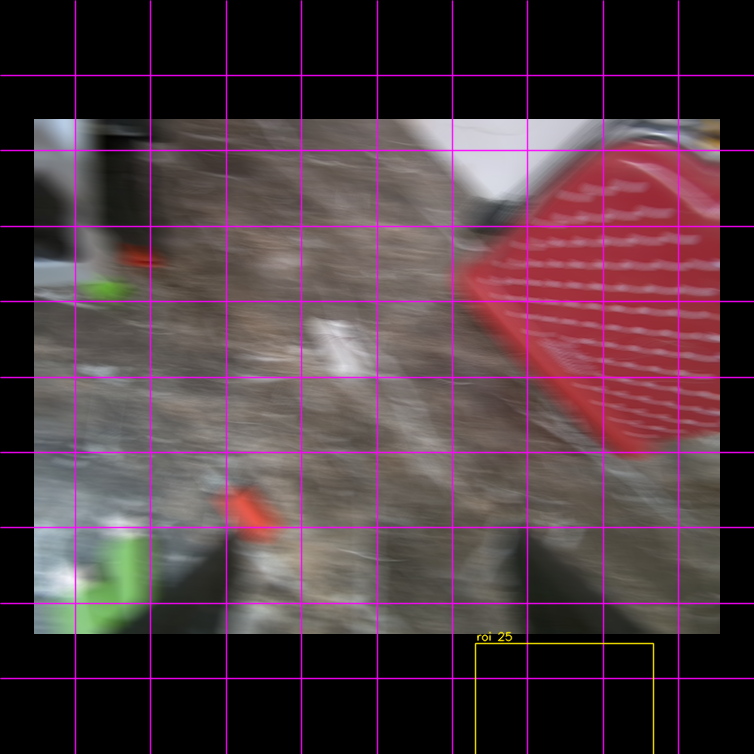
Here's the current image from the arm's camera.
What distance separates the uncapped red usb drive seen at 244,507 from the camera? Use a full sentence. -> From the lens, the uncapped red usb drive seen at 244,507 is about 7.9 inches away.
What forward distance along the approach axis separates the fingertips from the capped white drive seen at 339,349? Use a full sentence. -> To be level with the capped white drive seen at 339,349, the gripper must still advance 7.2 inches.
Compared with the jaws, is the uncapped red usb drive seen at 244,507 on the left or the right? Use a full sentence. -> With respect to the fingers, the uncapped red usb drive seen at 244,507 is located on the left.
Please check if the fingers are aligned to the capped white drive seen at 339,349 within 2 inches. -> Yes
